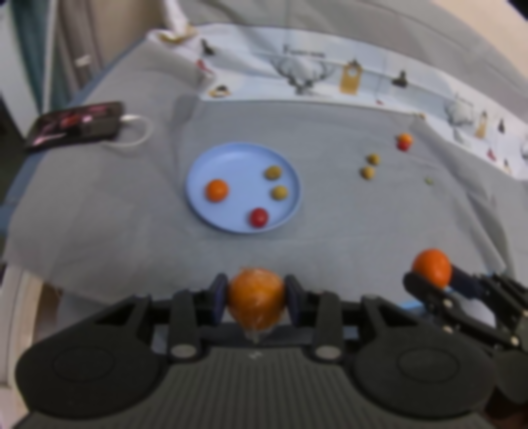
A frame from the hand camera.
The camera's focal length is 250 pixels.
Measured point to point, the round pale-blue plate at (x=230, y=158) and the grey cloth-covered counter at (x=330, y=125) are 0.283 m apart.
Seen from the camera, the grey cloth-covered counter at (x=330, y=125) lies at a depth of 0.567 m.
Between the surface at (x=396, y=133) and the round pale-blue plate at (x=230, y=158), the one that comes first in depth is the round pale-blue plate at (x=230, y=158).
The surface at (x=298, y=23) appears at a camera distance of 0.503 m.
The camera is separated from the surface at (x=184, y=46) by 0.469 m.
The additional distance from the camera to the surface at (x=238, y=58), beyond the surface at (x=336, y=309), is 0.493 m.
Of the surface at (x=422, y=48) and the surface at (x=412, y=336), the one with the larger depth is the surface at (x=422, y=48).
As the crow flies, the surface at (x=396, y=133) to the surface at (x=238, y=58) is 0.496 m.
